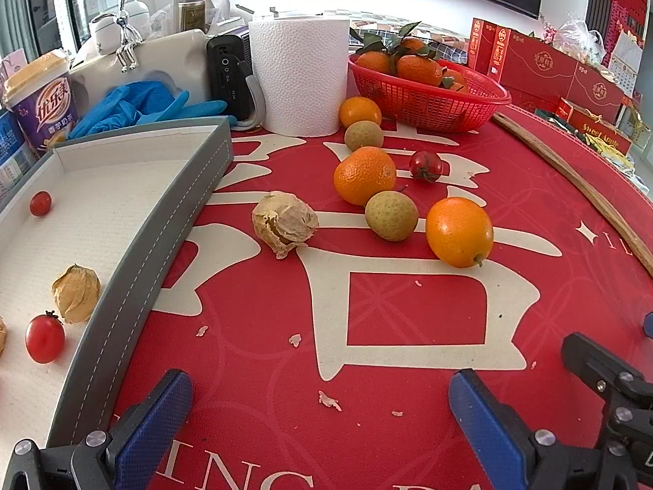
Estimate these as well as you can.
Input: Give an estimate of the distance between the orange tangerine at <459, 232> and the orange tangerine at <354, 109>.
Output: About 14.4 centimetres.
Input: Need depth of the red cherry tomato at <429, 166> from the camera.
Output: About 17.5 centimetres.
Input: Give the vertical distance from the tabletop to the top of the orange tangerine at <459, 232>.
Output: About 3.1 centimetres.
